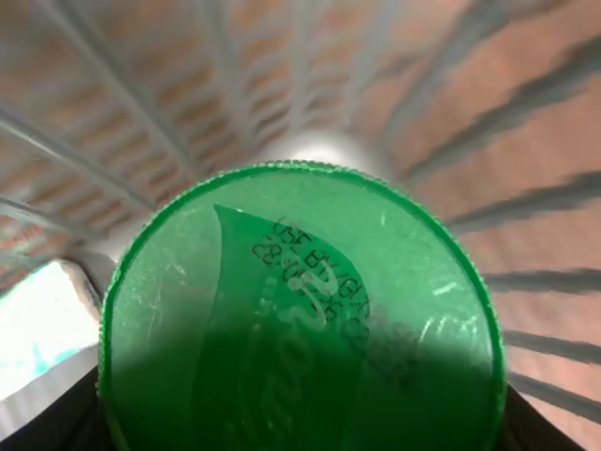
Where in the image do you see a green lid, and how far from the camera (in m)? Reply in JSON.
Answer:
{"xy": [299, 312], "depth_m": 0.071}

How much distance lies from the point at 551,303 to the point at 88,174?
209 mm

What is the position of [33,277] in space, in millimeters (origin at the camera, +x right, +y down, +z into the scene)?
(-157, 31, 227)

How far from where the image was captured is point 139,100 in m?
0.149

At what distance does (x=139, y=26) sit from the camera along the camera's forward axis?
117mm

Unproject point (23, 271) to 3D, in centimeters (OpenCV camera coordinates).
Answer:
(-16.3, 2.7, 22.6)

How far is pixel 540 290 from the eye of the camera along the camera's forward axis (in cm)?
18.1

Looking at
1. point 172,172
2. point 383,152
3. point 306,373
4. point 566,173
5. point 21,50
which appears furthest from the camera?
point 383,152

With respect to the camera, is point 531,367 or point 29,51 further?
point 531,367

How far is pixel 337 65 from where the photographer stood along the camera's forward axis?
18.7 cm

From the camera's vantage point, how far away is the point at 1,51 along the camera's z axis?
0.100 m

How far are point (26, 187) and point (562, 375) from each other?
252 mm

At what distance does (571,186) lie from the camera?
13.6 cm

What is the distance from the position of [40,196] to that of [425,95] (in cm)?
17.3

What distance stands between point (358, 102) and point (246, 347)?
0.176m

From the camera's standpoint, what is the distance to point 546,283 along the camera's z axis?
0.174 m

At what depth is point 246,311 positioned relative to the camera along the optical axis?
7.0cm

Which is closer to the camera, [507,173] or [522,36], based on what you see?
[522,36]
